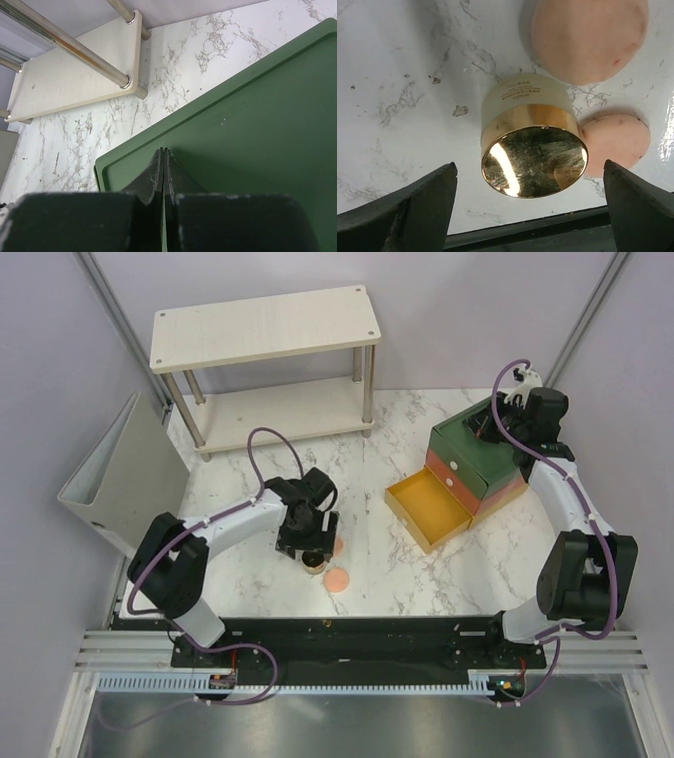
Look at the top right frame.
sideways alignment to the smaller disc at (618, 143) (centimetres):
6 to the right
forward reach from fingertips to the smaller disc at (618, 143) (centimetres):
4
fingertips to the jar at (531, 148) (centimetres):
2
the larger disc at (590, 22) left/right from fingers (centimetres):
3 to the right
